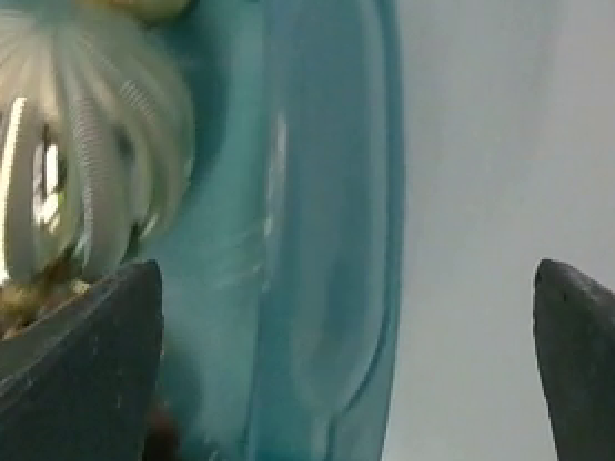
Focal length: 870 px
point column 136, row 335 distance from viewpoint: 13.6 centimetres
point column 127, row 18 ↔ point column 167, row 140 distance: 3.4 centimetres
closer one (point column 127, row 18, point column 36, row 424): point column 36, row 424
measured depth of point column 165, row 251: 24.8 centimetres
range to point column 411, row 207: 22.5 centimetres
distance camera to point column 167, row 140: 21.3 centimetres
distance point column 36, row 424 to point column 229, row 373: 14.1 centimetres
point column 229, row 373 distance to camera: 23.5 centimetres
